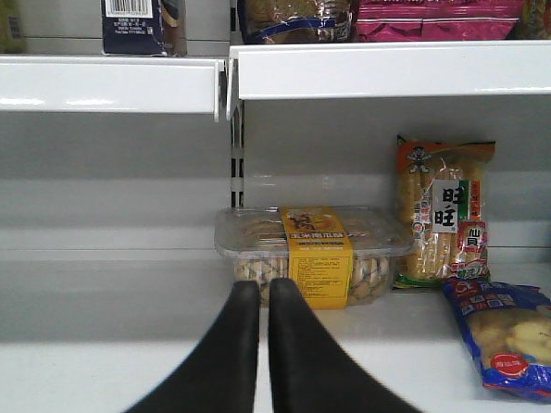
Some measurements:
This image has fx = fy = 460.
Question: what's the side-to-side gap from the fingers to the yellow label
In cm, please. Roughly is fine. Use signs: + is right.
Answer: 7

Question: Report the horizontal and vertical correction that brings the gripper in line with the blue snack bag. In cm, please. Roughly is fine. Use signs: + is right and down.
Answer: 24, 22

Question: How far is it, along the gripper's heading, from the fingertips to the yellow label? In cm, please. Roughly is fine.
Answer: 36

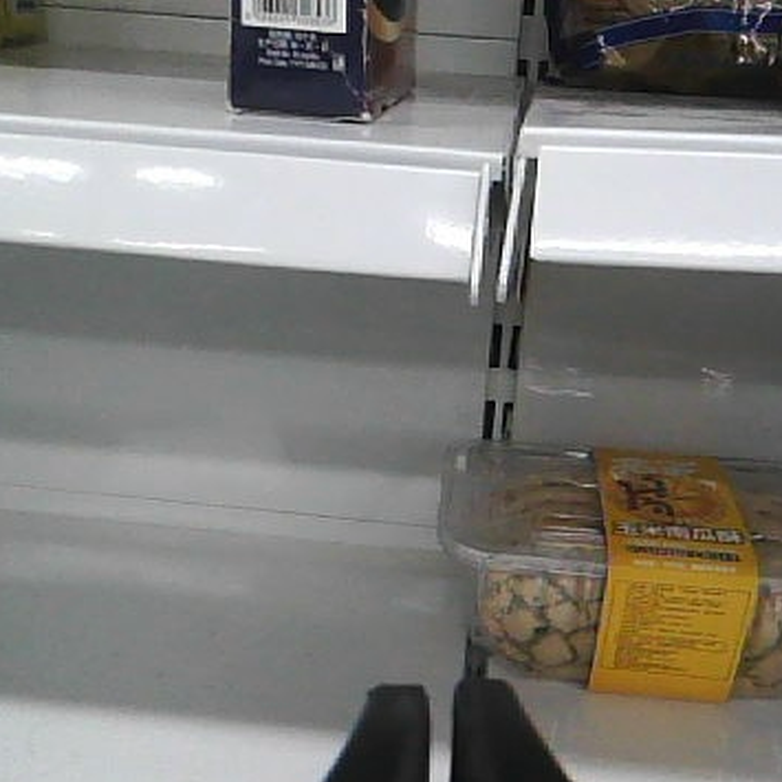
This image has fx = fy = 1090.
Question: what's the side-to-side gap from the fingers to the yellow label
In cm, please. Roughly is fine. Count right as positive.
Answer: 12

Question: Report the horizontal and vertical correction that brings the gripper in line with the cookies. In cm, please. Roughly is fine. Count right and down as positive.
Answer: -3, -8

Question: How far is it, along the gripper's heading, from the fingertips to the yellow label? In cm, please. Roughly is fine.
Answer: 37

